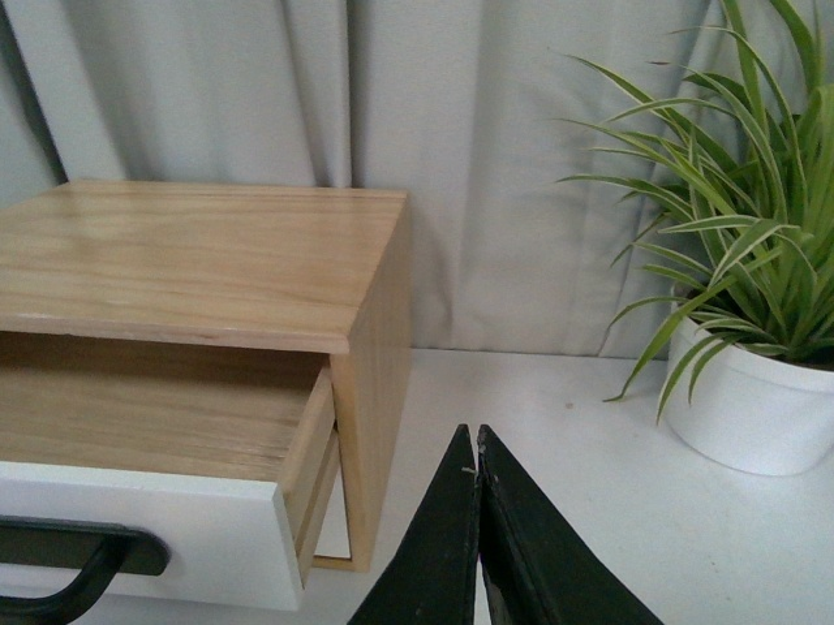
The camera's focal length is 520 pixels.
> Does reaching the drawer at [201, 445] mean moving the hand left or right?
left
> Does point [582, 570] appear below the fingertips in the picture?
yes
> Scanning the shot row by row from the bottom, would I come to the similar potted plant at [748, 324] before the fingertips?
no
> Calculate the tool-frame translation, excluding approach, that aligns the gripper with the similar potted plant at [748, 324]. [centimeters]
right by 25.4 cm and down by 13.9 cm
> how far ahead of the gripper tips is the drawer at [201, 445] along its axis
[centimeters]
about 15.8 cm
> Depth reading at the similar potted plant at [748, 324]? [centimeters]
about 40.9 cm
